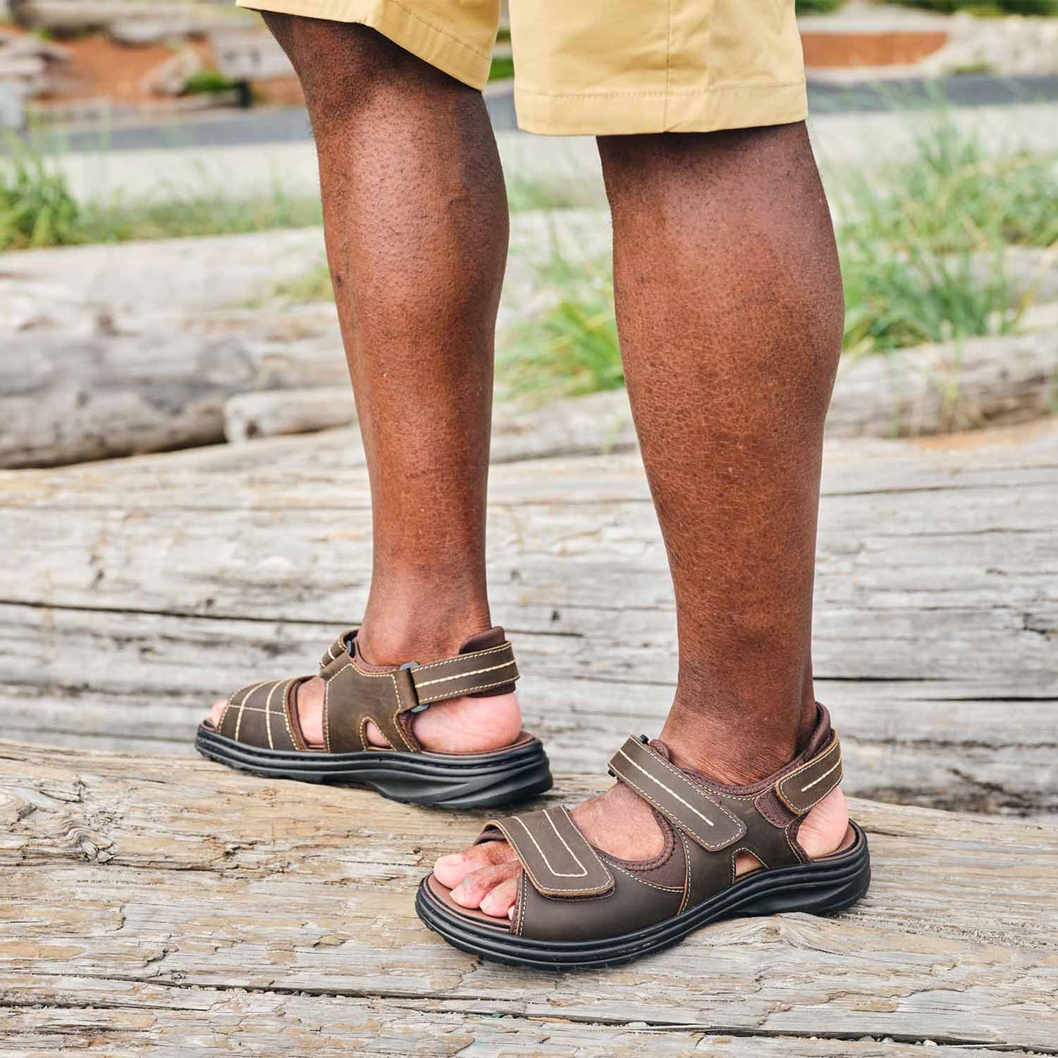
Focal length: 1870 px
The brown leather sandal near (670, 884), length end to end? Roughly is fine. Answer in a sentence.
The span of the brown leather sandal near (670, 884) along its longest direction is 274 millimetres.
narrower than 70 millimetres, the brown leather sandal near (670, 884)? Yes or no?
no
